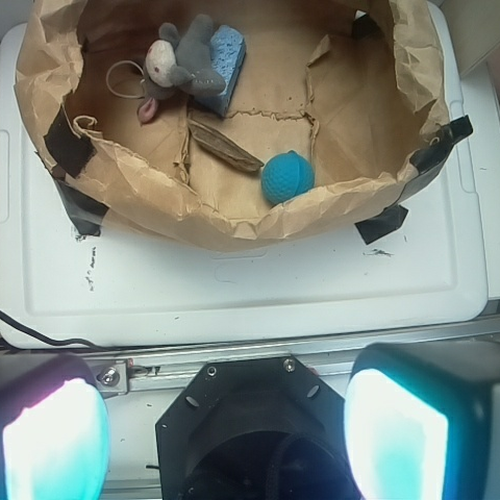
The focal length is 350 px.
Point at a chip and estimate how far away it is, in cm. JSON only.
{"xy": [225, 149], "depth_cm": 27.8}
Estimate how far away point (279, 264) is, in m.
0.279
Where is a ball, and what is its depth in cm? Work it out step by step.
Position in the image: (288, 175)
Opposite edges: (261, 186), (310, 165)
Span in pixels = √((310 − 261)² + (186 − 165)²) = 53 px
Actual span ≈ 3.8 cm
Depth = focal length × actual span / span in pixels = 350 × 3.8 / 53 = 25.1 cm
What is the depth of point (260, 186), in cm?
28.3
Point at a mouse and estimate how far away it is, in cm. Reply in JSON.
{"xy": [178, 57], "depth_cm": 24.5}
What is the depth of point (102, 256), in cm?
28.4
